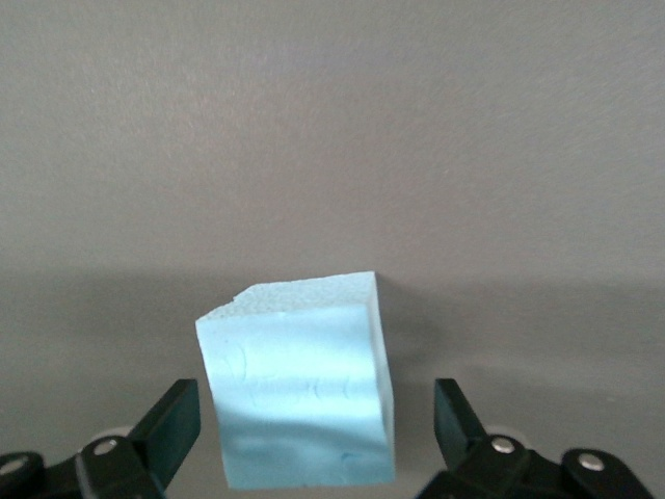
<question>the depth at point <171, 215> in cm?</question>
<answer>18.7 cm</answer>
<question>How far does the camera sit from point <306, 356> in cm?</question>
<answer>12.5 cm</answer>
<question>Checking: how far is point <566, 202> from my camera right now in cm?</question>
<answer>16.8 cm</answer>
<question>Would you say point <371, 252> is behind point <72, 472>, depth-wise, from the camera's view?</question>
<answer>Yes</answer>
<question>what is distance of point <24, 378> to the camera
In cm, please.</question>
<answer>20.7 cm</answer>
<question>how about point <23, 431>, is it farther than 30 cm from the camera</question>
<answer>No</answer>
